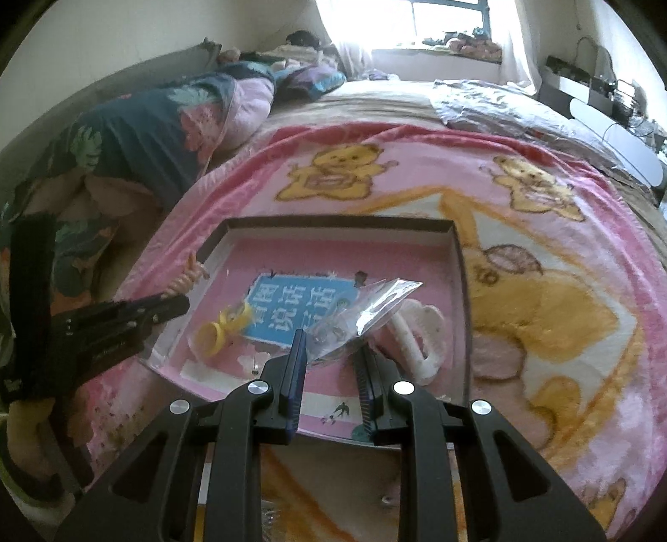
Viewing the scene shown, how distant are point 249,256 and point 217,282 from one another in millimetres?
54

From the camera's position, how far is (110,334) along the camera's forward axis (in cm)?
10.6

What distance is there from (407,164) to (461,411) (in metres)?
0.442

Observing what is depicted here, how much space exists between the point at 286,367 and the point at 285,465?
0.133 meters

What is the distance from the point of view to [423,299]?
0.240 m

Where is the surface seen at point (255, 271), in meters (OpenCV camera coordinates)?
(-0.095, 0.001, 0.306)

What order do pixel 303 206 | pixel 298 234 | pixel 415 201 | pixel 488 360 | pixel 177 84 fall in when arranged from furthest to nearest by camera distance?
pixel 177 84 > pixel 303 206 > pixel 415 201 > pixel 298 234 > pixel 488 360

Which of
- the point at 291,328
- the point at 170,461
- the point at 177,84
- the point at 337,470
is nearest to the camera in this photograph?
the point at 170,461

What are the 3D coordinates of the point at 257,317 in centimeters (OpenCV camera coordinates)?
(-7.8, 4.8, 25.6)

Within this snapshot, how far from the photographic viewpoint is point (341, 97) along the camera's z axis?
0.959 meters

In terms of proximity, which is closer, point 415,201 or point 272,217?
point 272,217

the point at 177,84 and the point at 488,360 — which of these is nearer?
the point at 488,360

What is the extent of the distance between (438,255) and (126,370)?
1.326ft

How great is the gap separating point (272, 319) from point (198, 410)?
0.188m

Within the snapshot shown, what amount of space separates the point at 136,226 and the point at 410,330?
1.947 feet

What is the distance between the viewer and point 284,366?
9.2 centimetres

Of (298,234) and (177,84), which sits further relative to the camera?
(177,84)

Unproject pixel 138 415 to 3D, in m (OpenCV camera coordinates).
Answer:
(-0.211, 0.156, 0.188)

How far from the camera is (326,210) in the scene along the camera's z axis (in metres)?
0.366

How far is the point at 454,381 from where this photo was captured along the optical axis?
17.2 cm

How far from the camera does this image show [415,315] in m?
0.196

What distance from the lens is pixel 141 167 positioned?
1.131 feet

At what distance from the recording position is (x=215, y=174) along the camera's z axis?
480 millimetres
